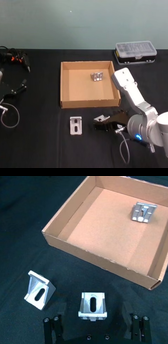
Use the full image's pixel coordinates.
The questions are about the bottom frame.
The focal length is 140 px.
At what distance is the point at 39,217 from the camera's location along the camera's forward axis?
304 mm

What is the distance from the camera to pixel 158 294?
0.700ft

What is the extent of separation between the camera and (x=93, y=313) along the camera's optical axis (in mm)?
169

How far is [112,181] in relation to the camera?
0.312 meters

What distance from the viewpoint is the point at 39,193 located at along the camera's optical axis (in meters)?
0.344

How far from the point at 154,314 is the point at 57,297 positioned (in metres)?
0.149

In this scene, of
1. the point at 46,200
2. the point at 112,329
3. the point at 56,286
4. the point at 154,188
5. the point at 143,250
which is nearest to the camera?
the point at 112,329

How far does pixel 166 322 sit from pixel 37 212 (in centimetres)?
32.0

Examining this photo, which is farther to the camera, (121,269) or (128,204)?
(128,204)

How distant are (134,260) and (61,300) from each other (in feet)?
0.462

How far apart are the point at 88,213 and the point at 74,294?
0.580ft

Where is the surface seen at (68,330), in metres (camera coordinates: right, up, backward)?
(-0.023, -0.102, -0.197)

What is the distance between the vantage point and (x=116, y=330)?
0.194 meters

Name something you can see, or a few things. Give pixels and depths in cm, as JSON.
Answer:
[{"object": "box", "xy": [112, 232], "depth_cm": 27.2}]

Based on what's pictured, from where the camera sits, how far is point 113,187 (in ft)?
1.054

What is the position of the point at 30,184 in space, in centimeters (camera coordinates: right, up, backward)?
(-14.1, 20.0, -36.2)

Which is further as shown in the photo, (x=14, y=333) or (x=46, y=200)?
(x=46, y=200)

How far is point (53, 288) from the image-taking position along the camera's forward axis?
0.701ft
